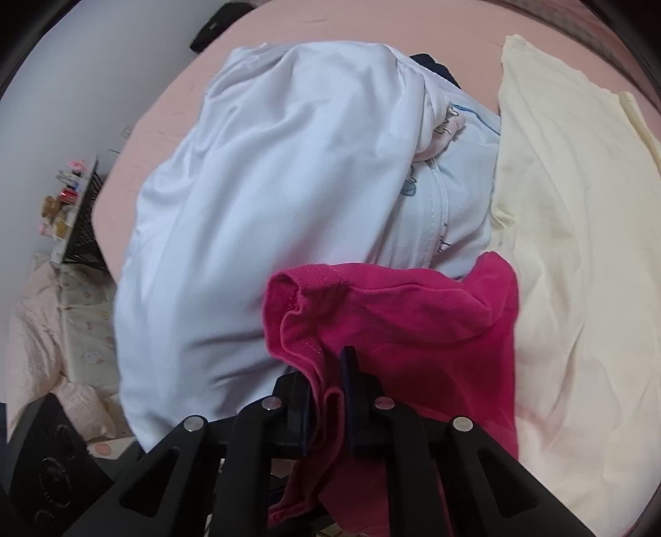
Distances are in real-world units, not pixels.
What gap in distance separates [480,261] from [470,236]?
15 mm

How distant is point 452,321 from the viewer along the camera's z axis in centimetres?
10.1

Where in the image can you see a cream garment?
(578, 231)

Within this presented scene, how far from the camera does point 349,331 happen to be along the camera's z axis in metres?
0.103

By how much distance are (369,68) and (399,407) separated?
6.82 inches

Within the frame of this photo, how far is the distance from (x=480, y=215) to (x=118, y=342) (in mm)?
233

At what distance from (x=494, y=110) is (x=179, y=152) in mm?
277

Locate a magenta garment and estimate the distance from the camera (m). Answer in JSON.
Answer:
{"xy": [405, 318], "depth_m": 0.100}

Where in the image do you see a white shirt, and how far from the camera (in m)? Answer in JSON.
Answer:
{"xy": [265, 198], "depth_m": 0.097}

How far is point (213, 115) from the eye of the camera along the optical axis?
116mm

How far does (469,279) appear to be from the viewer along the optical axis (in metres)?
0.119

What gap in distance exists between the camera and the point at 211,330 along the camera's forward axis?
3.54 inches

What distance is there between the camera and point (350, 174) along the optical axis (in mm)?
99

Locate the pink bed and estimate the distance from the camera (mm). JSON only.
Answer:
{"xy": [165, 136], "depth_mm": 352}

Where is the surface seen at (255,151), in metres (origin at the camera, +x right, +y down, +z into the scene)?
(-0.034, -0.060, 0.102)

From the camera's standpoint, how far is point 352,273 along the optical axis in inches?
3.58

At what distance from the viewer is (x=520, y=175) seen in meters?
0.121

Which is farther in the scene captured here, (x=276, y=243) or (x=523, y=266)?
(x=523, y=266)

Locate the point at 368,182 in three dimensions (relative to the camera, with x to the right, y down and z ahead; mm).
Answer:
(16, -41, 98)

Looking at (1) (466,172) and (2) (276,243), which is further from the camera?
(1) (466,172)

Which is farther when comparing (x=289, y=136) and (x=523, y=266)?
(x=523, y=266)

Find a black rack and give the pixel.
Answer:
[83, 223]
